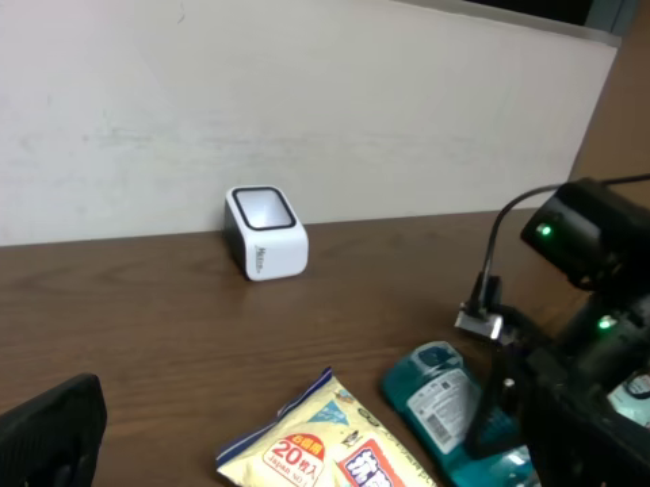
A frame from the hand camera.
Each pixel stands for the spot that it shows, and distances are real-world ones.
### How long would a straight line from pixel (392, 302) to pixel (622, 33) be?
Around 80.4 centimeters, point to point.

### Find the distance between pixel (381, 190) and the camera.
It's 80.1 centimeters away.

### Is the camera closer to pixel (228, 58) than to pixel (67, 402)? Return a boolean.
false

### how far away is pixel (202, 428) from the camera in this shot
Roughly 35.8 centimeters from the viewpoint.

